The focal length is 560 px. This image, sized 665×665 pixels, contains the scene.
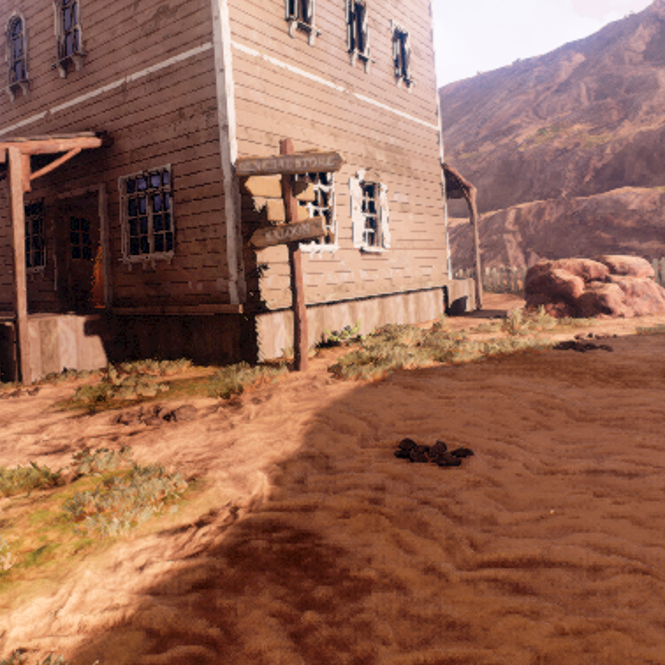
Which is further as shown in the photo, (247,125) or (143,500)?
(247,125)

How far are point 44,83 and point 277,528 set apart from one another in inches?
435

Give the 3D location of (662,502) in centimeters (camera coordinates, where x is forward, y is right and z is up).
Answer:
(356, 195, -98)

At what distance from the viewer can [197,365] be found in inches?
358

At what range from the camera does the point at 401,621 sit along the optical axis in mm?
2568

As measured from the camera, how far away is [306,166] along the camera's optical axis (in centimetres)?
747

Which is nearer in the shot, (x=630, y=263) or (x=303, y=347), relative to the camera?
(x=303, y=347)

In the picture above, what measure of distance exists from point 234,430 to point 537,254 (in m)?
20.2

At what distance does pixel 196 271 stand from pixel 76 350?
256 centimetres

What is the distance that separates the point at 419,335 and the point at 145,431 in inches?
244

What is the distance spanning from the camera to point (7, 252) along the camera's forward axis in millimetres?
12205

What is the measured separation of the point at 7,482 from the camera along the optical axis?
161 inches

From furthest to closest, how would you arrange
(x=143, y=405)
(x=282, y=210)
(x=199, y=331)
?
(x=199, y=331) > (x=282, y=210) > (x=143, y=405)

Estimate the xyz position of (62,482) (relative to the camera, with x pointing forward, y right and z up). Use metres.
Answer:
(4.42, -2.08, -1.13)

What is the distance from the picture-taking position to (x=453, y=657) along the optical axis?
2312 mm

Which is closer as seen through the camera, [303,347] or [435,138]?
[303,347]

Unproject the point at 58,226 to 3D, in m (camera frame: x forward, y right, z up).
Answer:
(10.87, -5.46, 2.14)

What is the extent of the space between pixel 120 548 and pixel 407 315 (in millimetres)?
10430

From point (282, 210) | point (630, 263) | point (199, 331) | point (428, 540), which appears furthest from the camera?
point (630, 263)

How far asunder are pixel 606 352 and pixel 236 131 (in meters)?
6.20

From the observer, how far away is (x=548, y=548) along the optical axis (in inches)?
121

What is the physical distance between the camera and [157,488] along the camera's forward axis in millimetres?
4067

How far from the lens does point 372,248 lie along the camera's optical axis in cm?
1153
